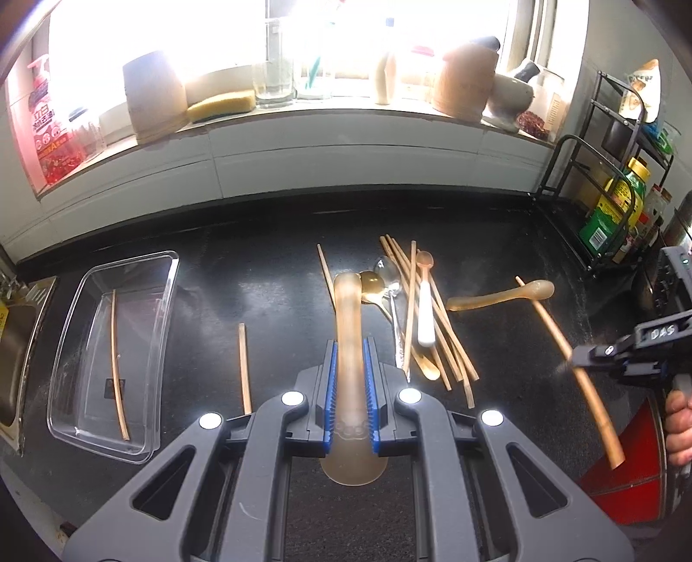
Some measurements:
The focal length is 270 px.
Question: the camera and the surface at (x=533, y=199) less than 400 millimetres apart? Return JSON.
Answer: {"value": false}

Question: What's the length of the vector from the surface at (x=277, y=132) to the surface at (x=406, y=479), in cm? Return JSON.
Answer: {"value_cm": 45.6}

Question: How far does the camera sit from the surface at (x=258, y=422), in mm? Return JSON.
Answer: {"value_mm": 67}

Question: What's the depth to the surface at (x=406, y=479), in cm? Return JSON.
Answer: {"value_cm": 19.8}

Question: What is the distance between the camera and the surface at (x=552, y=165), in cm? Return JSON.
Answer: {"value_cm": 40.2}

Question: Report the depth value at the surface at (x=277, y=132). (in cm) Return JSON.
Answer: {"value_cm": 33.5}

